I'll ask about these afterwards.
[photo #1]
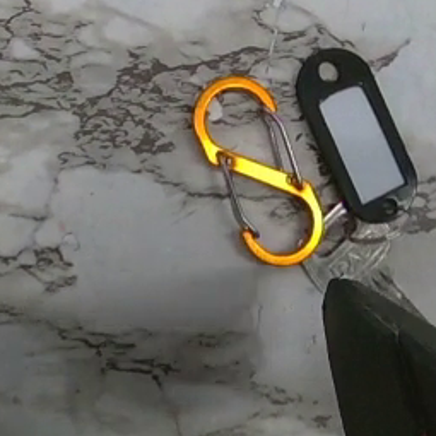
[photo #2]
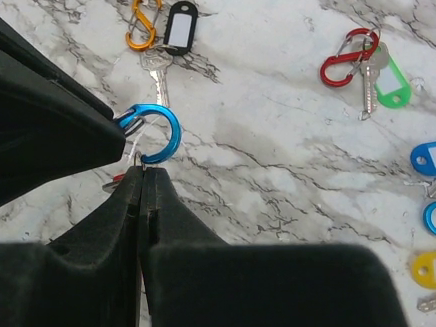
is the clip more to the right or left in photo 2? Left
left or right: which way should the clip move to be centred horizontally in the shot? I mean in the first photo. Left
